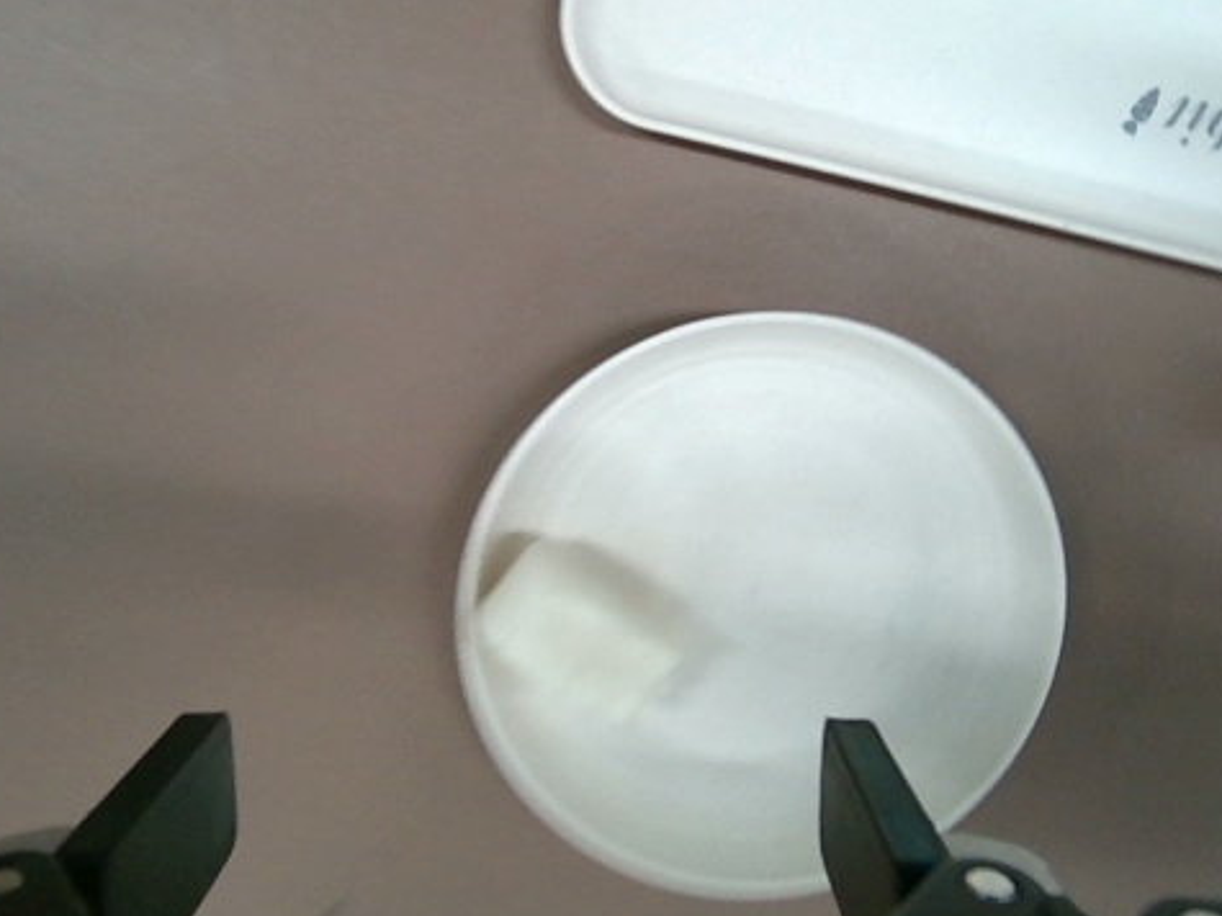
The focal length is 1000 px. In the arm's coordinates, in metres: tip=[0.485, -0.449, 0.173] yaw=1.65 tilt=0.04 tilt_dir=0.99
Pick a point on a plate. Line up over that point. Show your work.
Plate: at (834, 505)
Spot straight below the gripper: (542, 530)
Gap right in the picture ≈ 0.099 m
Gap up in the picture ≈ 0.005 m
Picture right, in the arm's axes = (cos(yaw), sin(yaw)) = (cos(1.65), sin(1.65)) = (-0.079, 0.997)
Picture up, in the arm's axes = (-sin(yaw), cos(yaw)) = (-0.997, -0.079)
Move = gap right · picture right + gap up · picture up = 0.099 · (-0.079, 0.997) + 0.005 · (-0.997, -0.079) = (-0.013, 0.098) m
Target = tip + move = (0.485, -0.449) + (-0.013, 0.098) = (0.472, -0.351) m
Length of the move = √((-0.013)² + 0.098²) = 0.099 m
Lined up already (within 0.02 m)? 0.099 ≥ 0.02, so no
